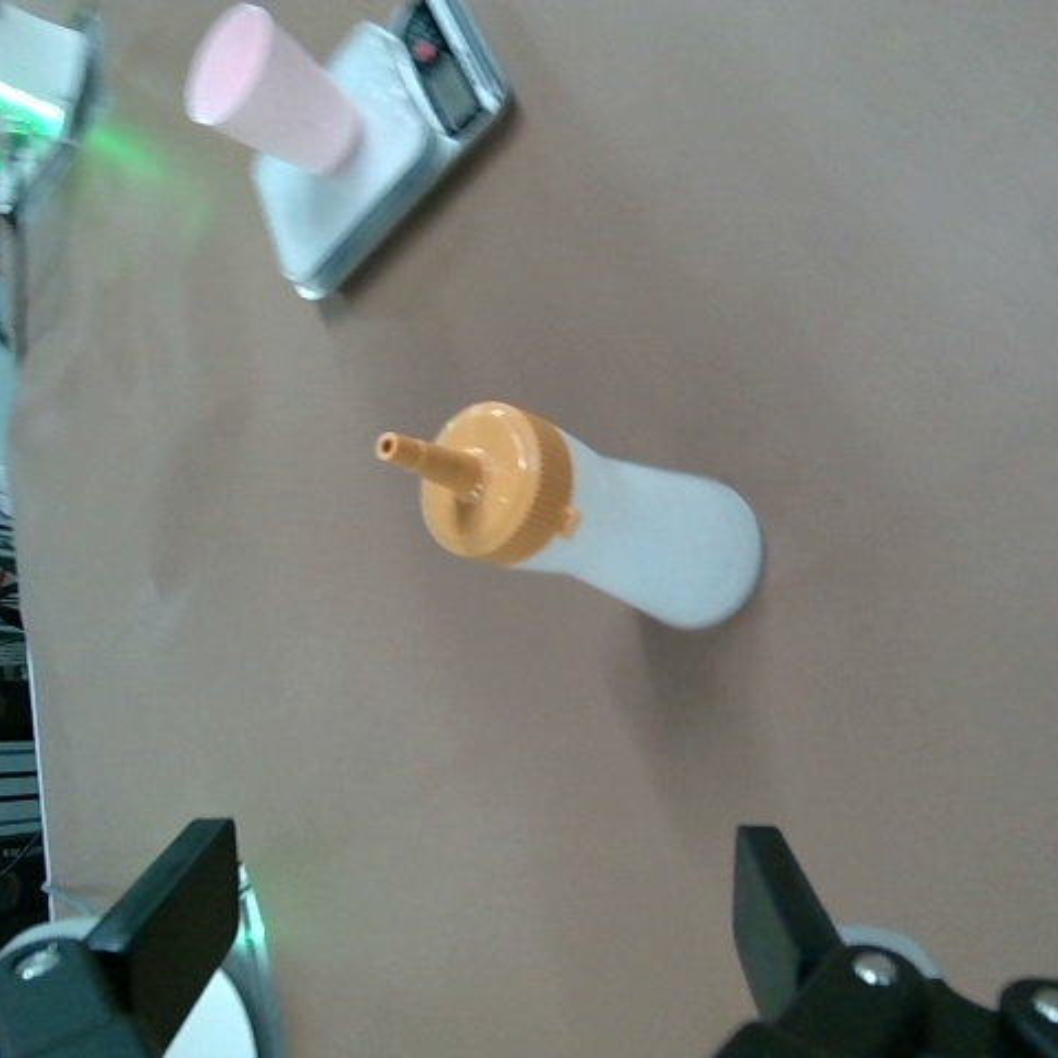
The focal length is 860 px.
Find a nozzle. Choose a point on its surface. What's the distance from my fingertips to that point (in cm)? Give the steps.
Where the fingertips would meet: at (493, 843), depth ≈ 16.4 cm
Nozzle: at (448, 468), depth ≈ 27.1 cm
Ahead = object depth − fingertip depth = 27.1 − 16.4 = 10.7 cm
Right of the fingertips ≈ -2.1 cm
Down from the fingertips ≈ -8.0 cm
Total distance = √(ahead² + right² + down²) = √(10.7² + (-2.1)² + (-8.0)²) = 13.5 cm
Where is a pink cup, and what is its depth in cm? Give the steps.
Pixel: (258, 87)
Edge pixels: (253, 148), (298, 50)
Size in pixels = √((298 − 253)² + (148 − 50)²) = 108 px
True size ≈ 6.5 cm
Depth = focal length × true size / size in pixels = 860 × 6.5 / 108 = 51.8 cm
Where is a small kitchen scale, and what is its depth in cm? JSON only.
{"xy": [424, 82], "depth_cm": 56.3}
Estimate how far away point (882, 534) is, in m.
0.357
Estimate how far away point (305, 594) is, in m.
0.577
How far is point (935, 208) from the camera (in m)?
0.368
